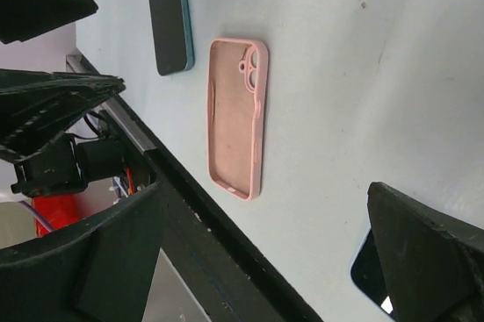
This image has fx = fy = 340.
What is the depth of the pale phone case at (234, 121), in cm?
33.8
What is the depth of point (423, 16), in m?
0.20
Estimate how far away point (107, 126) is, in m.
0.58
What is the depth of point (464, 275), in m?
0.07
